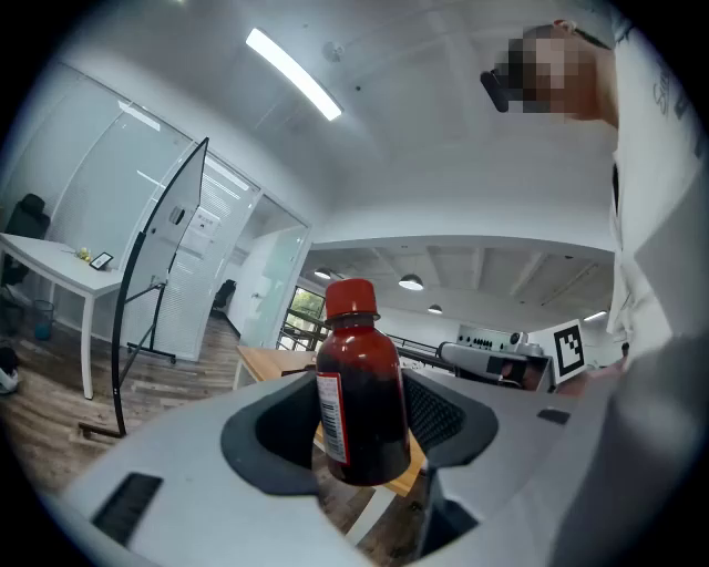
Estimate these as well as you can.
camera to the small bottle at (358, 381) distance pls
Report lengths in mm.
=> 68 millimetres
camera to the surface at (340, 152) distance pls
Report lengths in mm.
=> 2396 millimetres
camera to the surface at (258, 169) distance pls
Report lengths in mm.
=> 1844 millimetres
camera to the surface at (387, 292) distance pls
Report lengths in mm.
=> 8023 millimetres
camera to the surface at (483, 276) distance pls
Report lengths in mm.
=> 4840 millimetres
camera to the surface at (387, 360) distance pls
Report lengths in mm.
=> 70 millimetres
